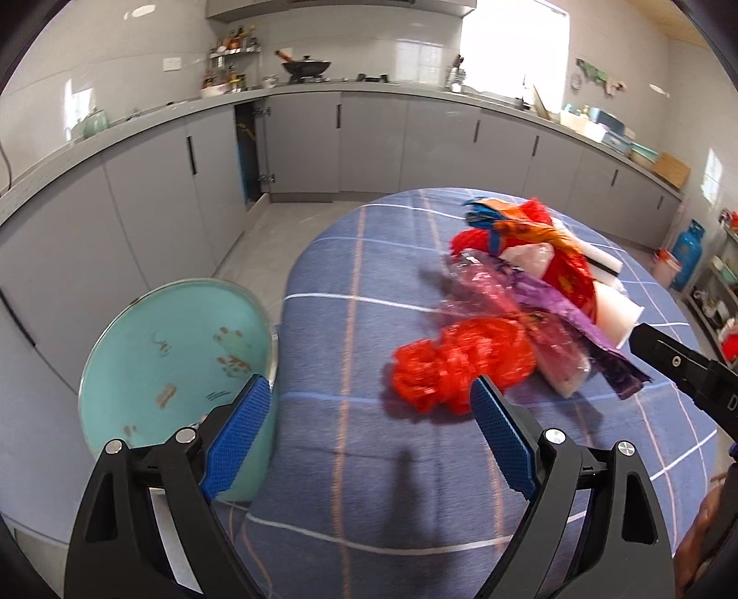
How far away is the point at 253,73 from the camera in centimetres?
146.3

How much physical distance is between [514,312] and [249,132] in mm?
1789

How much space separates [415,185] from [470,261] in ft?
5.256

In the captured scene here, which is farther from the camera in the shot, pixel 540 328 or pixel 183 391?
pixel 183 391

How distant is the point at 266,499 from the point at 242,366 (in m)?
0.239

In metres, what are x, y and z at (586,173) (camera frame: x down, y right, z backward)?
(-0.934, 1.562, -1.443)

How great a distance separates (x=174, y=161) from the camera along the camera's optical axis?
66.1 cm

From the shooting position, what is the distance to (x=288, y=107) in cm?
129.3

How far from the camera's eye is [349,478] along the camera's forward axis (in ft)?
0.429

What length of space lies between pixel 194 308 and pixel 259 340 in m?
0.092

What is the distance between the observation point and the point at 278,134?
1.409 meters

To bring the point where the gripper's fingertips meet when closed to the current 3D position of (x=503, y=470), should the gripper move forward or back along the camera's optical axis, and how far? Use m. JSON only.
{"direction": "back", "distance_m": 0.057}

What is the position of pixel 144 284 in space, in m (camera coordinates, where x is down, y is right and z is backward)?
(-0.056, -0.646, -0.626)

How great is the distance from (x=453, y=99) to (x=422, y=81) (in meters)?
0.587

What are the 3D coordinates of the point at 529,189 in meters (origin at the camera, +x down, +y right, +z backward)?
(-0.777, 1.088, -1.607)

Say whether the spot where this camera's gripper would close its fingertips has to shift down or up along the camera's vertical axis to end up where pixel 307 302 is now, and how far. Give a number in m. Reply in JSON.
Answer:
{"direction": "up", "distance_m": 0.035}

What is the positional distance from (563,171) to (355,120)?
55.98 inches

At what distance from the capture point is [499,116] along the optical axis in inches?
50.76

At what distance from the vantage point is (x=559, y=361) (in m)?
0.166

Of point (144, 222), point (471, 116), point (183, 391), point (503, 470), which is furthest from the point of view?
point (471, 116)

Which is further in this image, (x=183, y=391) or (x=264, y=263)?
(x=264, y=263)

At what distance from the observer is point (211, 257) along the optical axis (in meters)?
1.040

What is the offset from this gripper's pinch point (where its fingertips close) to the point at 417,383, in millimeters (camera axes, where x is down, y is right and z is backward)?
(10, 27, -23)

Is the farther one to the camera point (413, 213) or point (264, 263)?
point (264, 263)

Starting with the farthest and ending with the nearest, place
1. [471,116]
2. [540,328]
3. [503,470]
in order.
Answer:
[471,116] > [540,328] > [503,470]

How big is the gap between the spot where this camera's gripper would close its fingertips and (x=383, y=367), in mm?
56

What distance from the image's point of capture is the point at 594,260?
7.83 inches
